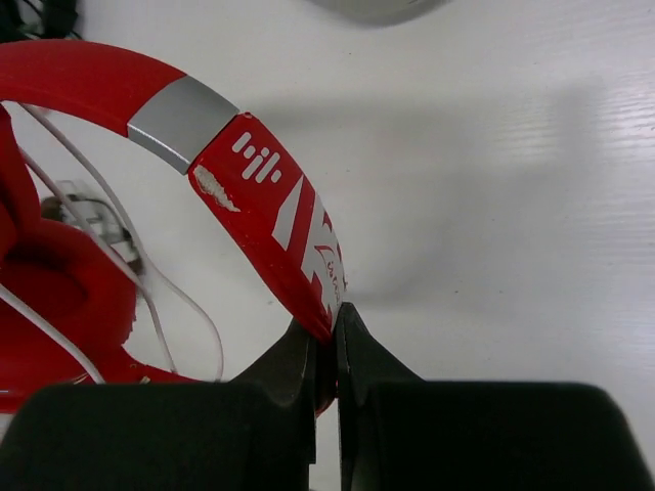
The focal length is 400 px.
I'm checking: pixel (112, 81) further than 0.043 meters from the camera? Answer in JSON. -> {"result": true}
How far is pixel (445, 192) from where the picture was taken (meters)? A rough figure will do. Answer in JSON. -> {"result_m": 0.28}
Which of the two, pixel (537, 285) or pixel (384, 271), is further from the camera? Answer in JSON. -> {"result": "pixel (384, 271)"}
Checking: how far is pixel (367, 92) from my camera right now (meters)? A rough figure will do. Answer in JSON. -> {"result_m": 0.29}
How far away does pixel (147, 26) sit from the point where this was shot (meters)? A rough figure will do. Answer in JSON. -> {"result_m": 0.38}
Are the camera and pixel (515, 404) separated by more than 0.058 meters? Answer in JSON. -> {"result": false}
